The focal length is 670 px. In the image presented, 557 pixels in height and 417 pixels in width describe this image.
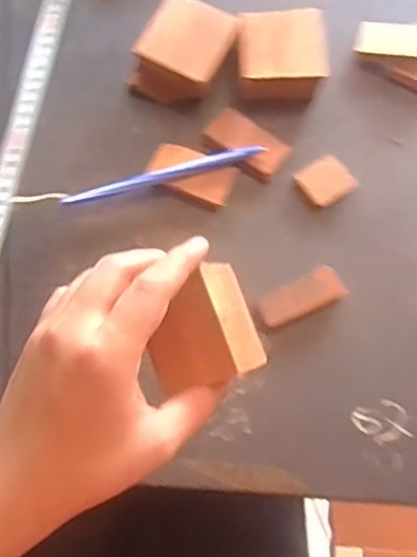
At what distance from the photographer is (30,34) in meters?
0.493

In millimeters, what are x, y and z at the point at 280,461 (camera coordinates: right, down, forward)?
(43, 110, 410)

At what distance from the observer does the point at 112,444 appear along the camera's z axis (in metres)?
0.306

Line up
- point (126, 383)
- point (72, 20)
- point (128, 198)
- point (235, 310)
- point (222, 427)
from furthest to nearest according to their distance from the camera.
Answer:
point (72, 20) > point (128, 198) > point (222, 427) > point (235, 310) > point (126, 383)

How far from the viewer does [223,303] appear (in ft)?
1.143

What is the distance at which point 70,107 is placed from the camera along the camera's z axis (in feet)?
1.577

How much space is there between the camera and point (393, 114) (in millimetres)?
491

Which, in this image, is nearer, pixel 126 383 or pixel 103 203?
pixel 126 383

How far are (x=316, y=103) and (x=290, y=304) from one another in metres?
0.157

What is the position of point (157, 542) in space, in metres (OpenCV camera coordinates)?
(-0.041, 0.212, 0.539)

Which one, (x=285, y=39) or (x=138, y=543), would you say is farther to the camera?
(x=138, y=543)

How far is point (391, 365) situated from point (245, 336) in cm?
12.5

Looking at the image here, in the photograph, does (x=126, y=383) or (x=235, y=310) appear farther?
(x=235, y=310)

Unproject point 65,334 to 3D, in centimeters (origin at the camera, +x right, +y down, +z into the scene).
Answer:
(-6.6, 2.6, 30.5)

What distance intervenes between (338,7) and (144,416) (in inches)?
14.21

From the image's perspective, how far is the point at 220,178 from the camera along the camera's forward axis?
460 millimetres

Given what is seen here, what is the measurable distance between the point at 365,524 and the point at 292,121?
0.920 meters

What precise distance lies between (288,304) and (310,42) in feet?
0.609

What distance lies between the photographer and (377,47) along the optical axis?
48.9cm

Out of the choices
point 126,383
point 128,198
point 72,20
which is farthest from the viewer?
point 72,20

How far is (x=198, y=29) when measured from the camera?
1.523ft

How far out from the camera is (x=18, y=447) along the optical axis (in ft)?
0.984

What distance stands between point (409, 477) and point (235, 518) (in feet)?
0.576
